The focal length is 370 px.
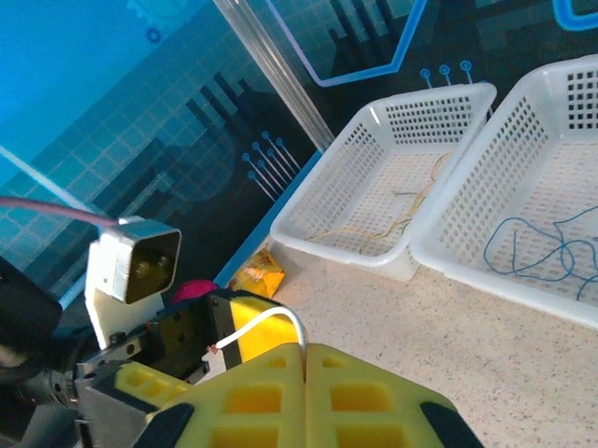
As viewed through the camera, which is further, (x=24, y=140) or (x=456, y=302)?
(x=24, y=140)

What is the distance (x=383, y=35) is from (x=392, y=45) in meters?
0.022

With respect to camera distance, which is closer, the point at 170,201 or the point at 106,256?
the point at 106,256

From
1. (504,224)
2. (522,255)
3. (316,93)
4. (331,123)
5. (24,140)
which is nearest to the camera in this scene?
(522,255)

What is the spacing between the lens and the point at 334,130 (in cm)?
91.8

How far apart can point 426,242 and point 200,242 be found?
52.4cm

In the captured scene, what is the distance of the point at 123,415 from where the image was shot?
148 millimetres

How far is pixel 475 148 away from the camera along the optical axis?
465 mm

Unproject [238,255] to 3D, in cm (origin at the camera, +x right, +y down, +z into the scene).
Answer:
(-14.2, 6.3, 84.3)

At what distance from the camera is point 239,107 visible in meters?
0.803

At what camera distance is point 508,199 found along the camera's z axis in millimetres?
490

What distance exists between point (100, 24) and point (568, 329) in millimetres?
809

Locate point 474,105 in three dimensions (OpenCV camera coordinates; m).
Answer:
(0.271, -0.192, 0.566)

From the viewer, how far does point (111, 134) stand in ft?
2.170

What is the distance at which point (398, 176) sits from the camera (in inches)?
26.62

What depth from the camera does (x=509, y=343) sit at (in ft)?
1.292

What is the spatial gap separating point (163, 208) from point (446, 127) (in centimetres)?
55.6

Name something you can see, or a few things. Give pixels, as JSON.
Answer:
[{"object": "blue cables", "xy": [542, 247]}, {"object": "yellowish cables", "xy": [401, 221]}]
